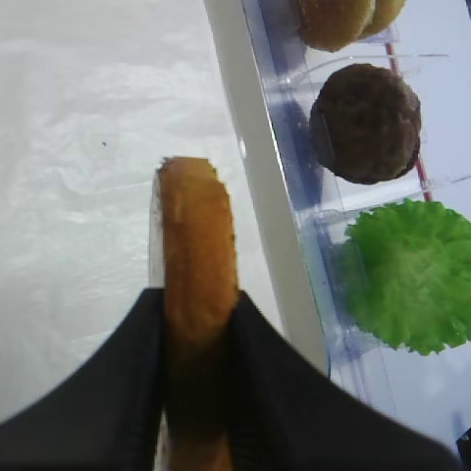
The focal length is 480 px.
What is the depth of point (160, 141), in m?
0.321
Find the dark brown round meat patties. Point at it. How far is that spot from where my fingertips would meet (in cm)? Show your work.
Where the fingertips would meet: pixel (197, 323), depth ≈ 12.1 cm
Dark brown round meat patties: pixel (366, 122), depth ≈ 34.0 cm
Ahead = object depth - fingertip depth = 34.0 - 12.1 = 21.9 cm
Right of the fingertips ≈ 12.1 cm
Down from the fingertips ≈ -9.2 cm
Straight-line distance = sqrt(ahead^2 + right^2 + down^2) = sqrt(21.9^2 + 12.1^2 + (-9.2)^2) = 26.7 cm
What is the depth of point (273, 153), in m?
0.351
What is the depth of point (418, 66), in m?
0.529
